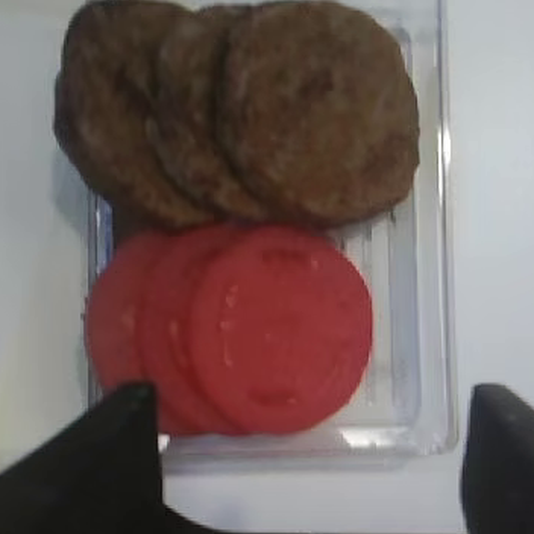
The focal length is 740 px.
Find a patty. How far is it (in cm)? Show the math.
Position in the image: (319, 111)
Edges: (317, 0), (317, 225)
Apparent size = 225 − 0 = 225 px
Actual size ≈ 8.6 cm
Distance from the camera = focal length × actual size / apparent size = 740 × 8.6 / 225 = 28.3 cm
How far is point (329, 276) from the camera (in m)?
0.30
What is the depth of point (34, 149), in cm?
32.0
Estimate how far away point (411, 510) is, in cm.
31.4
